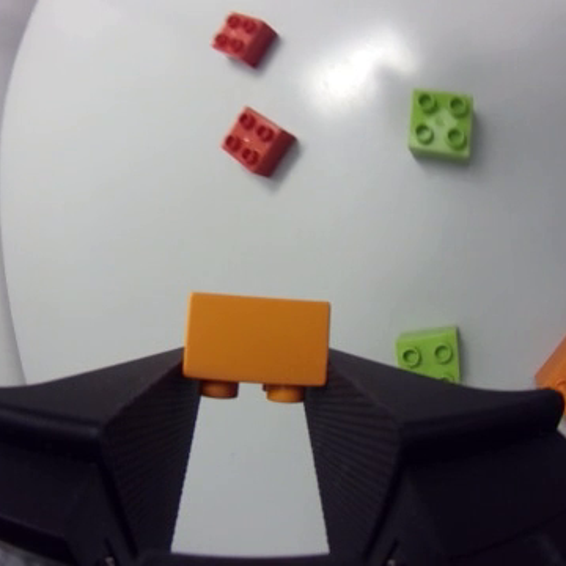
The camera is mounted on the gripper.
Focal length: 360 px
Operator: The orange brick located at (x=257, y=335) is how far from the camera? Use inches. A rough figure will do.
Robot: 3 in
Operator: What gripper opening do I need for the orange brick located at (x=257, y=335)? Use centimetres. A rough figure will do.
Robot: 2 cm
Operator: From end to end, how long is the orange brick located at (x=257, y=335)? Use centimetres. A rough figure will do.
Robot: 3 cm
